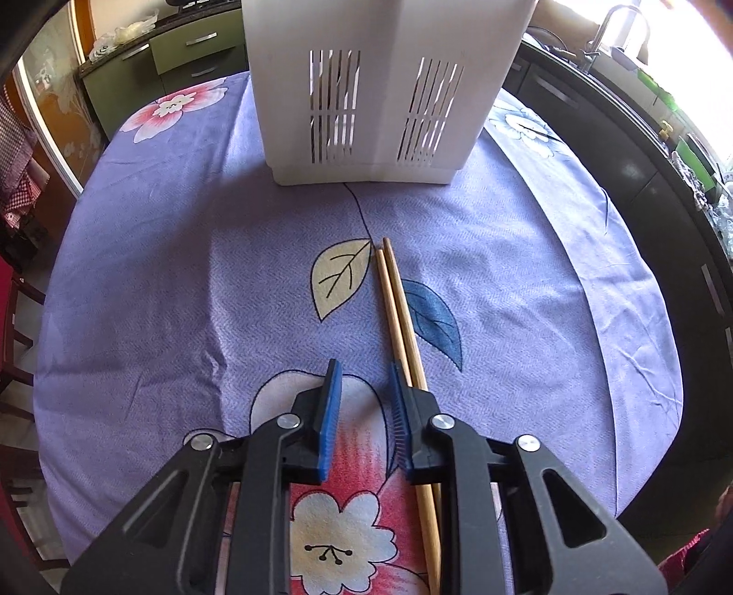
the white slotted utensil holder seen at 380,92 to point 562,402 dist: 8.0 inches
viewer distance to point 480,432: 4.9 inches
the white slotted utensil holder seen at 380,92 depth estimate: 4.6 inches
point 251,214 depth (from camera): 6.5 inches
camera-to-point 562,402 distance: 5.2 inches
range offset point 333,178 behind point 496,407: 1.8 inches
